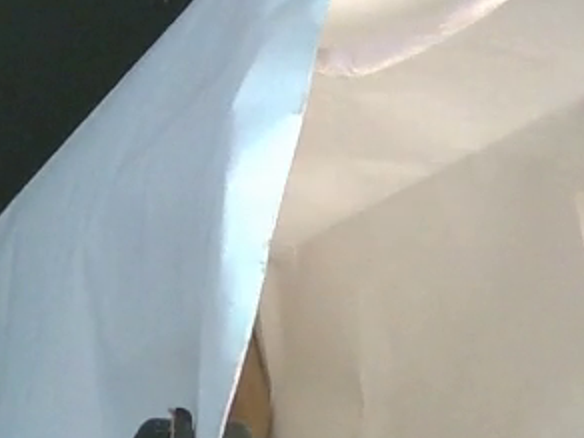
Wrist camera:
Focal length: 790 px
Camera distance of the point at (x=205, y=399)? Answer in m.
0.088
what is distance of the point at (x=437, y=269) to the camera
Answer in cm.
28.1
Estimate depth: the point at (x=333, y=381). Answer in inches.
11.8
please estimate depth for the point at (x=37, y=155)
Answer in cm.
41.0
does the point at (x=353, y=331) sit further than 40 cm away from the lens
No.
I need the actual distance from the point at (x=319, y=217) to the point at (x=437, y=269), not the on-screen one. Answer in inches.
1.8
